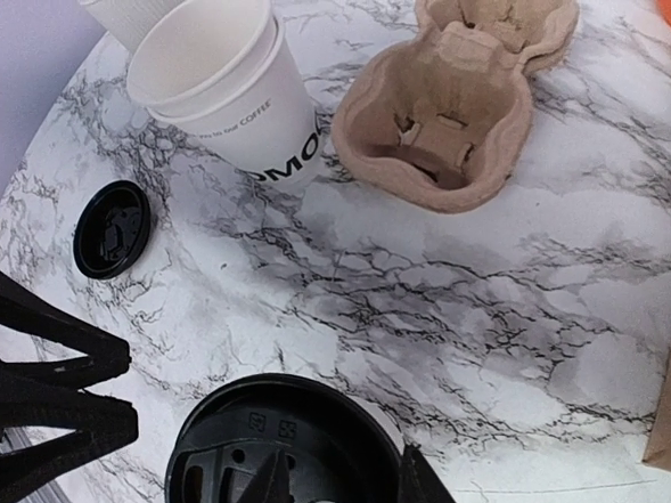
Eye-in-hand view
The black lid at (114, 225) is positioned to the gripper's left.
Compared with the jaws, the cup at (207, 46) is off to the left.
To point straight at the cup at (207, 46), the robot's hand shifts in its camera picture up.
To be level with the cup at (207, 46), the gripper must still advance 13 cm.
